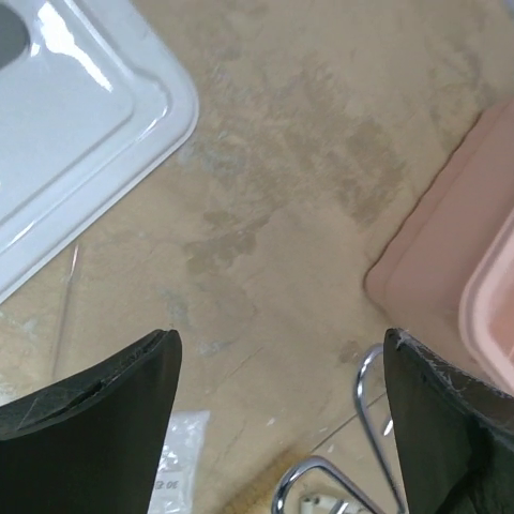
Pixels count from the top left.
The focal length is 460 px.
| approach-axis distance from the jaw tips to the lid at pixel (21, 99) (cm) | 16.0 |
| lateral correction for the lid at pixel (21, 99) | left |
